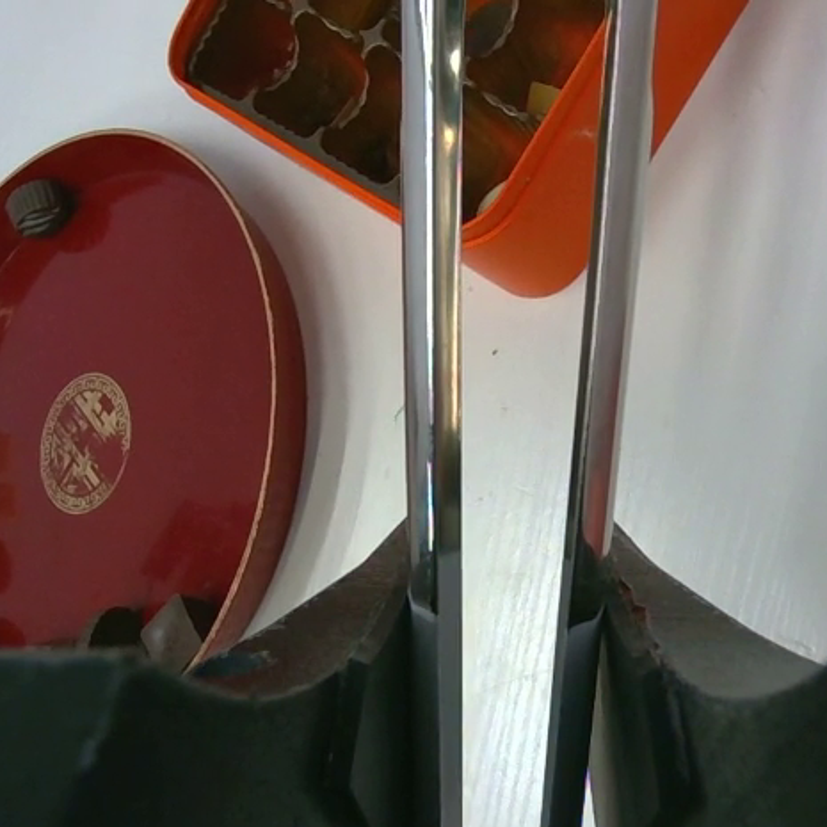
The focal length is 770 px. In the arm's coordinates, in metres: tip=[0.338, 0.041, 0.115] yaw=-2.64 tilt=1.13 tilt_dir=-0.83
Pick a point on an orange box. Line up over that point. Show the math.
Orange box: at (527, 235)
Spot straight below the gripper: (660, 539)
Gap right in the image ~ -0.027 m
Gap up in the image ~ 0.091 m
Image right, in the arm's axes = (cos(yaw), sin(yaw)) = (cos(-2.64), sin(-2.64)) = (-0.877, -0.481)
Image up, in the arm's axes = (-sin(yaw), cos(yaw)) = (0.481, -0.877)
Move = gap right * image right + gap up * image up = -0.027 * (-0.877, -0.481) + 0.091 * (0.481, -0.877) = (0.067, -0.067) m
Goal = tip + move = (0.338, 0.041) + (0.067, -0.067) = (0.405, -0.026) m
Length of the move = sqrt(0.067**2 + (-0.067)**2) = 0.095 m
Lined up before moving (within 0.02 m)? 0.095 >= 0.02, so no
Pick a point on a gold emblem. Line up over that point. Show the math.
Gold emblem: at (88, 427)
Spot straight below the gripper: (660, 539)
Gap right in the image ~ -0.287 m
Gap up in the image ~ 0.061 m
Image right, in the arm's axes = (cos(yaw), sin(yaw)) = (cos(-2.64), sin(-2.64)) = (-0.877, -0.481)
Image up, in the arm's axes = (-sin(yaw), cos(yaw)) = (0.481, -0.877)
Move = gap right * image right + gap up * image up = -0.287 * (-0.877, -0.481) + 0.061 * (0.481, -0.877) = (0.281, 0.085) m
Goal = tip + move = (0.338, 0.041) + (0.281, 0.085) = (0.619, 0.126) m
Length of the move = sqrt(0.281**2 + 0.085**2) = 0.294 m
Lined up before moving (within 0.02 m)? 0.294 >= 0.02, so no
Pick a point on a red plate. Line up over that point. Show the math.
Red plate: at (102, 342)
Spot straight below the gripper: (660, 539)
Gap right in the image ~ -0.282 m
Gap up in the image ~ 0.105 m
Image right, in the arm's axes = (cos(yaw), sin(yaw)) = (cos(-2.64), sin(-2.64)) = (-0.877, -0.481)
Image up, in the arm's axes = (-sin(yaw), cos(yaw)) = (0.481, -0.877)
Move = gap right * image right + gap up * image up = -0.282 * (-0.877, -0.481) + 0.105 * (0.481, -0.877) = (0.298, 0.044) m
Goal = tip + move = (0.338, 0.041) + (0.298, 0.044) = (0.636, 0.085) m
Length of the move = sqrt(0.298**2 + 0.044**2) = 0.301 m
Lined up before moving (within 0.02 m)? 0.301 >= 0.02, so no
